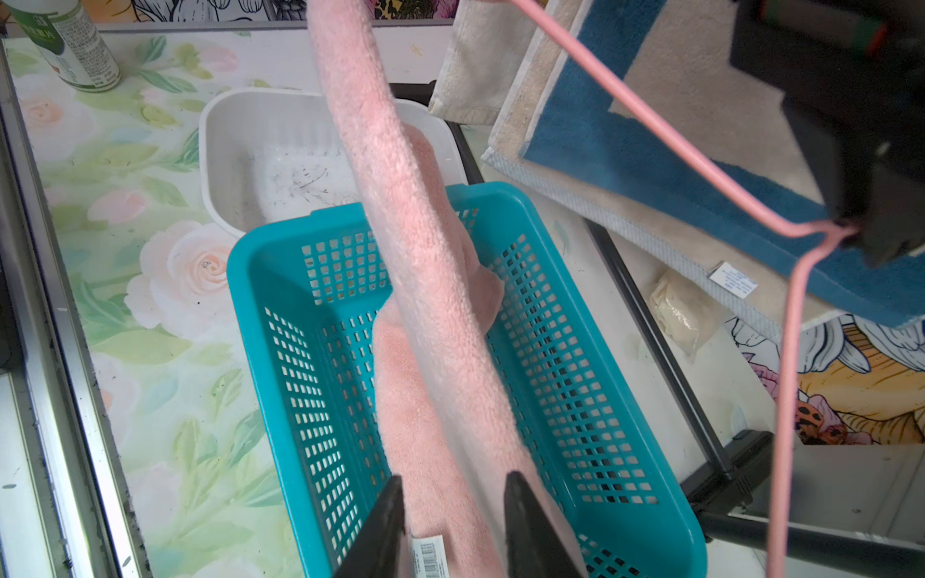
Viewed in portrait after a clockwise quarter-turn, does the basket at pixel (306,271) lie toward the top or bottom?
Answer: Top.
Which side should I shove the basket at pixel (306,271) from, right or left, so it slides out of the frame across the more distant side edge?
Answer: Left.
